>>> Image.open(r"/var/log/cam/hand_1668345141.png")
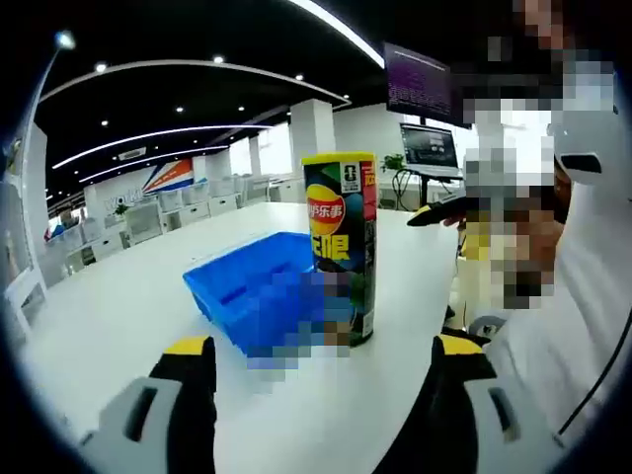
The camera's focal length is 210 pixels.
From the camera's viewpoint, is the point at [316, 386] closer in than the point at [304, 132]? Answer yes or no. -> Yes.
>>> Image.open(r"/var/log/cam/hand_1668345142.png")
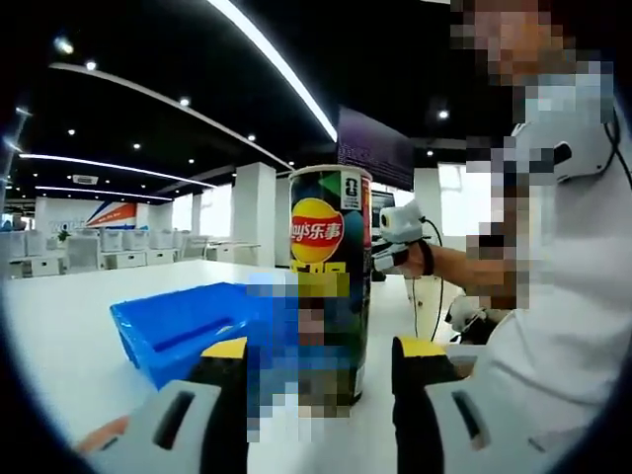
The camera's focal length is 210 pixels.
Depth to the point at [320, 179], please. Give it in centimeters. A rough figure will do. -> 13 centimetres.
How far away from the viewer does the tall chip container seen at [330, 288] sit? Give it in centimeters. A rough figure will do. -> 14 centimetres.
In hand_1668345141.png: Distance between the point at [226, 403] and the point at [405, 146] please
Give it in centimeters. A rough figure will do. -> 108 centimetres.
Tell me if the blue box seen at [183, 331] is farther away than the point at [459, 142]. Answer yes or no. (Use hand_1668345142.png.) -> No.
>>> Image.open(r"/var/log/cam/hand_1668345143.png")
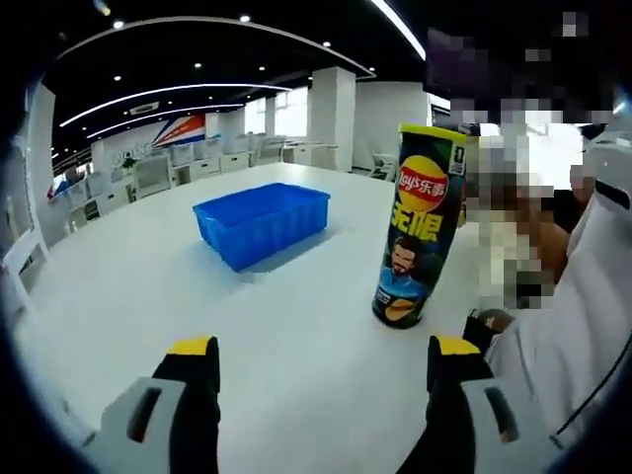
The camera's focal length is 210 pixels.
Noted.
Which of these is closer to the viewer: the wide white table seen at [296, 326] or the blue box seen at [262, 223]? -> The wide white table.
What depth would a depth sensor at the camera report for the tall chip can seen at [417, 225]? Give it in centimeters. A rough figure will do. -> 16 centimetres.
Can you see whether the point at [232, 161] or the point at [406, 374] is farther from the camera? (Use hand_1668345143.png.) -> The point at [232, 161].
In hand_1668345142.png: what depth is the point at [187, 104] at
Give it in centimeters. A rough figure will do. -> 192 centimetres.
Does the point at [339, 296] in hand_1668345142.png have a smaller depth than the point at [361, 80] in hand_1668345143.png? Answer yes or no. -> Yes.
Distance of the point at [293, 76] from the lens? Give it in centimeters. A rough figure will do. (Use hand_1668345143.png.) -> 399 centimetres.
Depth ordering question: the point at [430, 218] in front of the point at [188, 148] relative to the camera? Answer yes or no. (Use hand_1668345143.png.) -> Yes.
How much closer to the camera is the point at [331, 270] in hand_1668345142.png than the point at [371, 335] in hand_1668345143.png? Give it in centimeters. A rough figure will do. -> 7 centimetres.
